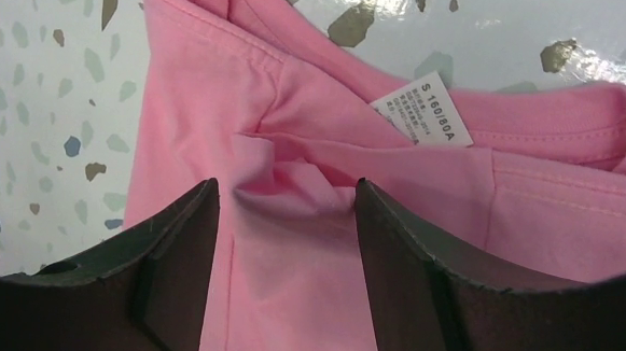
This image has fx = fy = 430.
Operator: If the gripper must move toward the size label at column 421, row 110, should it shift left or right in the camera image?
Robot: Right
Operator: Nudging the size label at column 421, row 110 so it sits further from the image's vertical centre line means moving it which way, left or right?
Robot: Right
